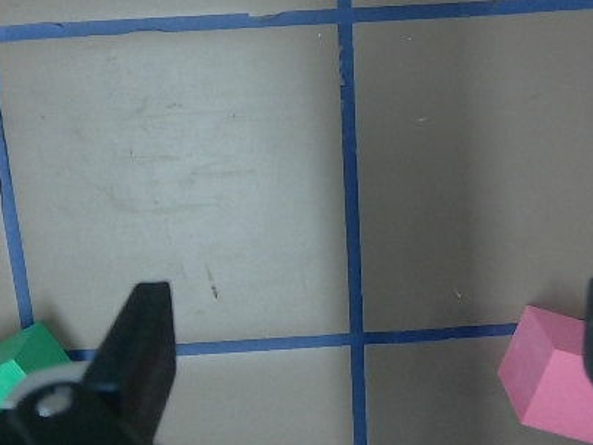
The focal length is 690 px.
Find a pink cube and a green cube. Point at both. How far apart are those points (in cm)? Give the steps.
Pink cube: at (554, 395), depth ≈ 45.7 cm
Green cube: at (31, 351), depth ≈ 47.5 cm
Difference in the image plane ≈ 35.7 cm
Depth difference = 47.5 - 45.7 = 1.8 cm
Straight-line distance = √(difference in the image plane² + depth difference²) = √(35.7² + 1.8²) = 35.7 cm
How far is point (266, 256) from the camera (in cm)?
49.4
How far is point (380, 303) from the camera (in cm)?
50.5
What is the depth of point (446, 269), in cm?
50.0
